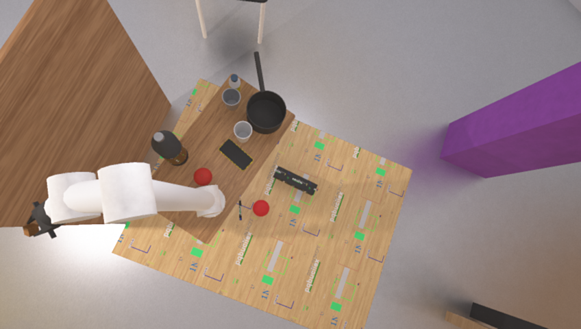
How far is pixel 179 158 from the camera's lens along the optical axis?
3.979 feet

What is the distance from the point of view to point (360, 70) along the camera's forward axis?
91.38 inches

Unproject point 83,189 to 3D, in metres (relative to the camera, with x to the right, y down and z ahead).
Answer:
(-0.441, 0.053, 0.666)

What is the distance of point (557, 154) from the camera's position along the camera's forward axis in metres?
1.680

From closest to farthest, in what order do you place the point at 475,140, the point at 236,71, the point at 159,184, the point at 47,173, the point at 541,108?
the point at 159,184
the point at 47,173
the point at 541,108
the point at 475,140
the point at 236,71

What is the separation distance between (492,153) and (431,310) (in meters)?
1.096

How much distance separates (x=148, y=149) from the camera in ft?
6.516

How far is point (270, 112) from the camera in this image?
1414 mm

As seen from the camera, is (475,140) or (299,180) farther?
(475,140)

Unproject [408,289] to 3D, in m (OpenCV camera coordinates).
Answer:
(0.783, 0.834, 2.086)

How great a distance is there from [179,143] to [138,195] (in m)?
0.574

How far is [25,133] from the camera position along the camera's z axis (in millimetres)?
973

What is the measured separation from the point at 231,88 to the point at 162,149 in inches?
16.05

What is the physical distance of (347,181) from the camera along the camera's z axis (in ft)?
4.643

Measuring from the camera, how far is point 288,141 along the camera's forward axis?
1.407 metres

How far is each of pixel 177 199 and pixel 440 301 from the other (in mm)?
2019

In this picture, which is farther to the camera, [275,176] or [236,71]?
[236,71]

